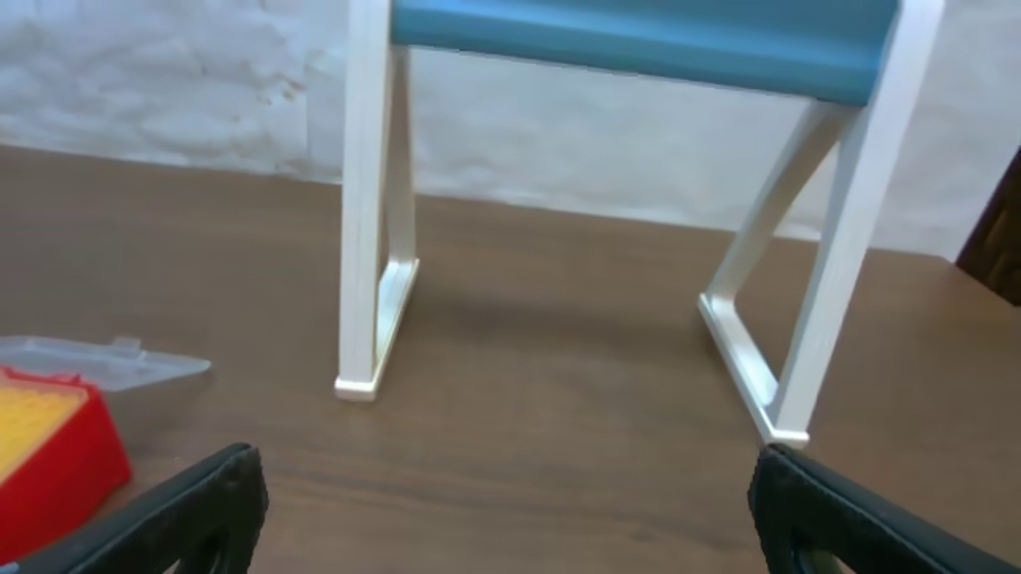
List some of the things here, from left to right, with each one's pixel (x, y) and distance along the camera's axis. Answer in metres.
- red and yellow box: [61, 452]; 0.229 m
- clear plastic lid: [122, 364]; 0.331 m

